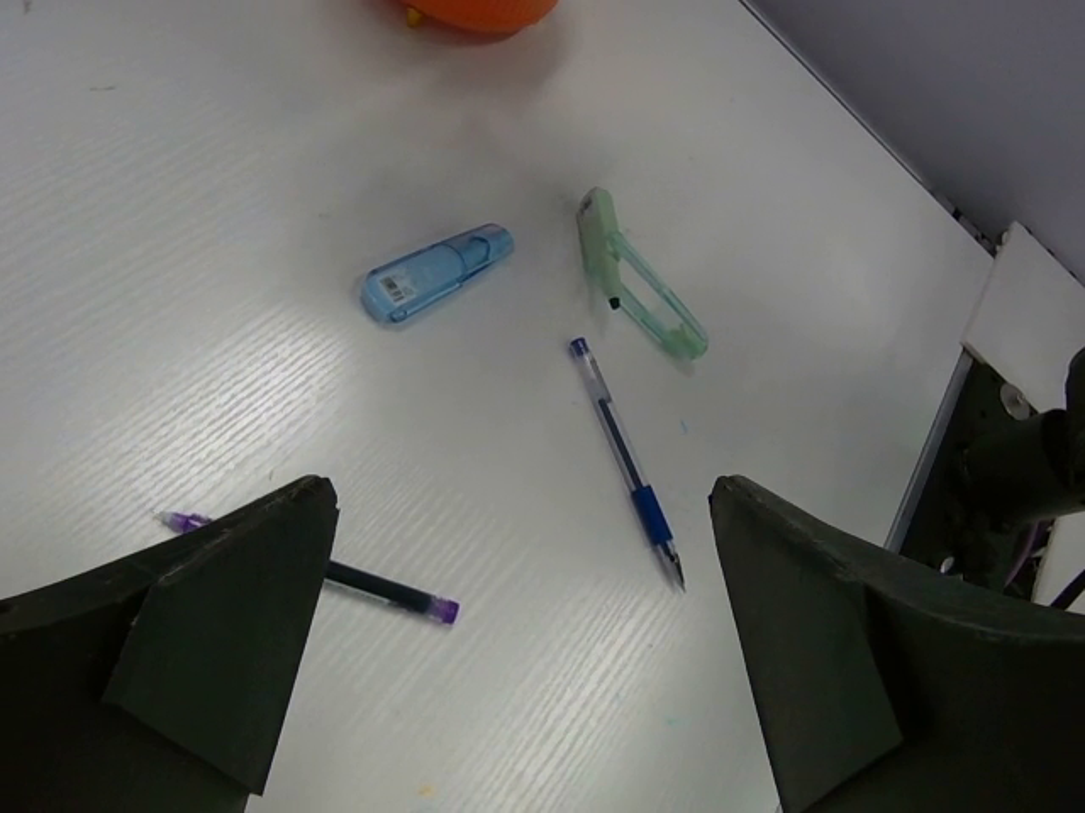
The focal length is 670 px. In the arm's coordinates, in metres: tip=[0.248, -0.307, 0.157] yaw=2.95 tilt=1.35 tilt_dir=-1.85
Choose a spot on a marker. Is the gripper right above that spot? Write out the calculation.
Marker: at (419, 602)
Going straight down, the gripper lands at: (401, 595)
Error right in the picture: about 0.008 m
Error up in the picture: about -0.003 m
Picture right, in the arm's axes = (cos(yaw), sin(yaw)) = (cos(2.95), sin(2.95)) = (-0.982, 0.190)
Picture up, in the arm's axes = (-sin(yaw), cos(yaw)) = (-0.190, -0.982)
Move = error right * picture right + error up * picture up = 0.008 * (-0.982, 0.190) + (-0.003) * (-0.190, -0.982) = (-0.007, 0.004) m
Target = tip + move = (0.248, -0.307) + (-0.007, 0.004) = (0.241, -0.303) m
Length of the move = sqrt((-0.007)^2 + 0.004^2) = 0.008 m
Lined up (within 0.02 m)? 0.008 < 0.02, so yes
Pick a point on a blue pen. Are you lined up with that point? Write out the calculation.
Blue pen: at (646, 503)
Going straight down, the gripper lands at: (401, 595)
Error right in the picture: about 0.116 m
Error up in the picture: about 0.052 m
Picture right, in the arm's axes = (cos(yaw), sin(yaw)) = (cos(2.95), sin(2.95)) = (-0.982, 0.190)
Picture up, in the arm's axes = (-sin(yaw), cos(yaw)) = (-0.190, -0.982)
Move = error right * picture right + error up * picture up = 0.116 * (-0.982, 0.190) + 0.052 * (-0.190, -0.982) = (-0.124, -0.029) m
Target = tip + move = (0.248, -0.307) + (-0.124, -0.029) = (0.124, -0.336) m
Length of the move = sqrt((-0.124)^2 + (-0.029)^2) = 0.127 m
Lined up (within 0.02 m)? 0.127 >= 0.02, so no
